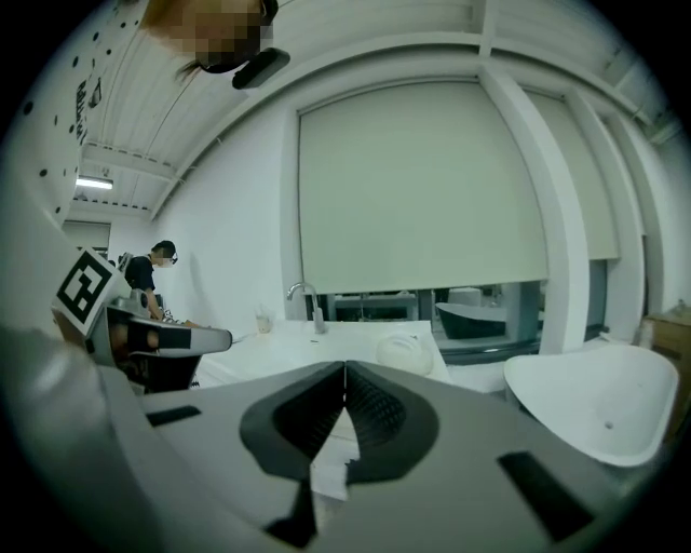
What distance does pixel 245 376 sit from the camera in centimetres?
36.3

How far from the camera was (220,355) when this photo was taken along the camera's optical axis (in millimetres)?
551

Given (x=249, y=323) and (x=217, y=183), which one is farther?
(x=217, y=183)

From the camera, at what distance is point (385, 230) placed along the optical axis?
0.89 metres

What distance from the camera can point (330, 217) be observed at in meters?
0.99

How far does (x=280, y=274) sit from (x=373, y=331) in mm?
604

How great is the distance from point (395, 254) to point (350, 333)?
1.593 ft

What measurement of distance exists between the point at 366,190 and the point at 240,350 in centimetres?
108.6

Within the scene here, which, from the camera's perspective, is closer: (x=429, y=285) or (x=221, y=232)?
(x=429, y=285)

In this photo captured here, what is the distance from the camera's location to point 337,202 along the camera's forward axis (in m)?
0.97

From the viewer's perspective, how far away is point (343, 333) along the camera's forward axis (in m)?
0.73

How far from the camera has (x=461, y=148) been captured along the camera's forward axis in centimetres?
70.8

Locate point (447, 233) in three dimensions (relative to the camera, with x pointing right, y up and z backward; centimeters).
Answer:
(53.7, 23.5, -77.9)

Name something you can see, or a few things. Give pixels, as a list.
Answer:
- white basin [605,410]

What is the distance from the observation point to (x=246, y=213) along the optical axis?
996 mm

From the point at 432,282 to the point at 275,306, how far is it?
908 millimetres

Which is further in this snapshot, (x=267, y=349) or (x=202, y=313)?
(x=202, y=313)

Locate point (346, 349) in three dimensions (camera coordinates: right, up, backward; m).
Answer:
(-0.006, -0.287, -0.616)
